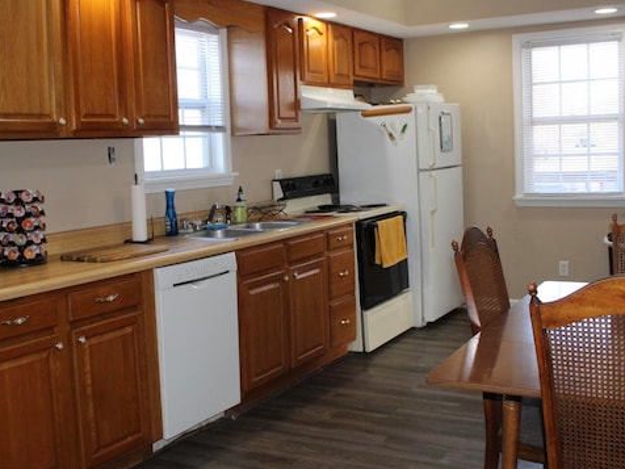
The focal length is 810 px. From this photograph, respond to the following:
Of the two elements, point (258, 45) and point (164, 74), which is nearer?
point (164, 74)

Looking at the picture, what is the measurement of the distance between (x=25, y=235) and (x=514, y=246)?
4.10m

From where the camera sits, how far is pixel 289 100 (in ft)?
16.6

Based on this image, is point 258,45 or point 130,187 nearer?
point 130,187

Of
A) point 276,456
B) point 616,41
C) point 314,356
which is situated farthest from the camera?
point 616,41

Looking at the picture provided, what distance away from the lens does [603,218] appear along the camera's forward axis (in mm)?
6031

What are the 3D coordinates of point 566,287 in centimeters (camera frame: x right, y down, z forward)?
(102, 21, 325)

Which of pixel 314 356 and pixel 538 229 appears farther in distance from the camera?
pixel 538 229

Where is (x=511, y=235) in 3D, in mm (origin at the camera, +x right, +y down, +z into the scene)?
(1562, 10, 6375)

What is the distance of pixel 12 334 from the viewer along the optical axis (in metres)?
2.85

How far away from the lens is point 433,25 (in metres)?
5.94

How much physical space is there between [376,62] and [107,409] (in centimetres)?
376

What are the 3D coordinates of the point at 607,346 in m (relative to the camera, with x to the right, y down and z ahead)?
(0.66, 0.25, 1.83)

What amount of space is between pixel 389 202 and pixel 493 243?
2800mm

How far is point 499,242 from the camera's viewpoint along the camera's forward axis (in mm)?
6432

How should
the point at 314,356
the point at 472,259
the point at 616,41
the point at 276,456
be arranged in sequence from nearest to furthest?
the point at 472,259 → the point at 276,456 → the point at 314,356 → the point at 616,41

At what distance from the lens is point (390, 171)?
5.80m

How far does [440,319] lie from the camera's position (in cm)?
610

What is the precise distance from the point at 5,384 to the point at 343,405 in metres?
1.94

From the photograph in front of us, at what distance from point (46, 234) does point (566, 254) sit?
4041 mm

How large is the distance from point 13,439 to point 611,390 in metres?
2.05

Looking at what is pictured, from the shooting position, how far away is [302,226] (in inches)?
181

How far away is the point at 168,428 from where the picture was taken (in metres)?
3.58
